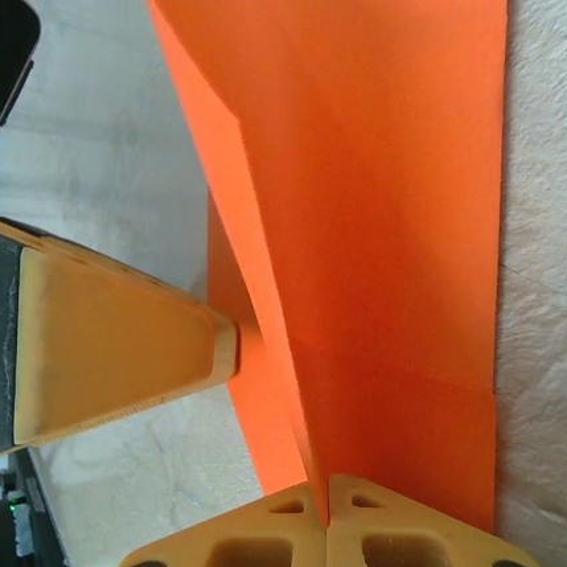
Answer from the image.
Question: How far is it, along the gripper's heading, from the fingertips to the orange sheet located at x=346, y=119 in centimeters? A rough figure will do.
Answer: Approximately 3 centimeters.

Question: Robot, how far up or down in your own frame do you need to shift to line up with the orange sheet located at x=346, y=119 in centimeters? A rough figure will do.
Answer: Around 6 centimeters up, I think.

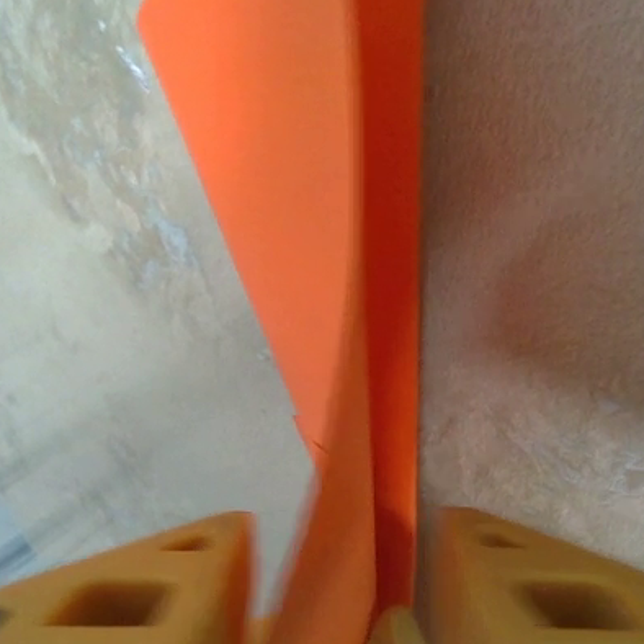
Question: How far is it, along the gripper's heading, from the fingertips to the orange sheet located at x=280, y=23 in centimeters? A rough figure will do.
Answer: Approximately 5 centimeters.

Question: Robot, how far up or down in your own frame do you need to shift to line up with the orange sheet in centimeters? A rough figure will do.
Answer: Around 7 centimeters up, I think.

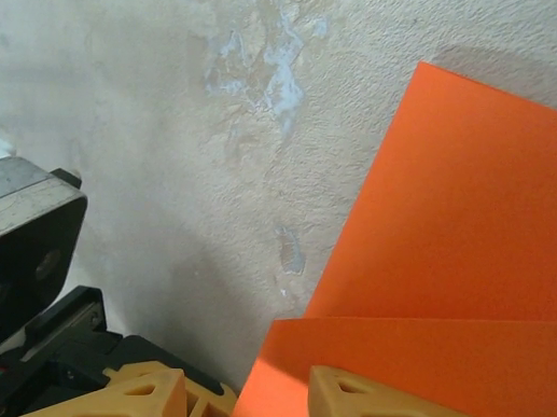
Question: Robot, how far up or down in your own frame do you need to shift to line up with the orange sheet located at x=469, y=225 in centimeters? A rough figure will do.
Answer: Around 4 centimeters up, I think.

